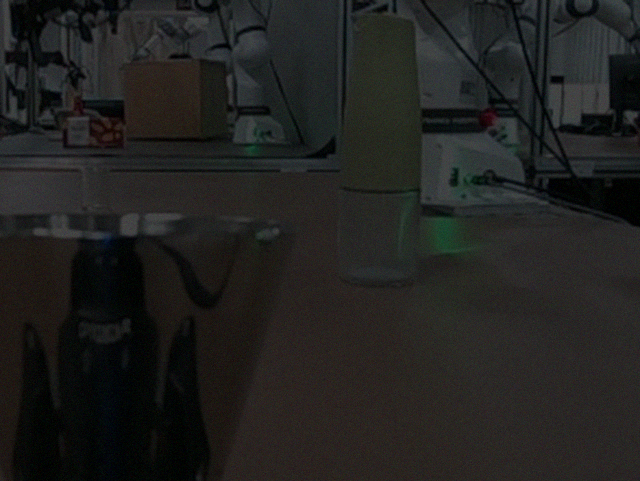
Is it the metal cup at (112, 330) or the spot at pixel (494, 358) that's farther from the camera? spot at pixel (494, 358)
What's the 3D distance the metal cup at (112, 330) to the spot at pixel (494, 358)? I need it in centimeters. 48.1
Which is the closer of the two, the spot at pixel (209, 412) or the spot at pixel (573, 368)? spot at pixel (209, 412)
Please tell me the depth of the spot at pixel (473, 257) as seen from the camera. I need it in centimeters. 90.5
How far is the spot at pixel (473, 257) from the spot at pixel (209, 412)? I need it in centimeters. 82.1
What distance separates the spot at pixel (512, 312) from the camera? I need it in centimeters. 68.0
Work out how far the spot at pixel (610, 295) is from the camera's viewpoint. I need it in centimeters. 74.4
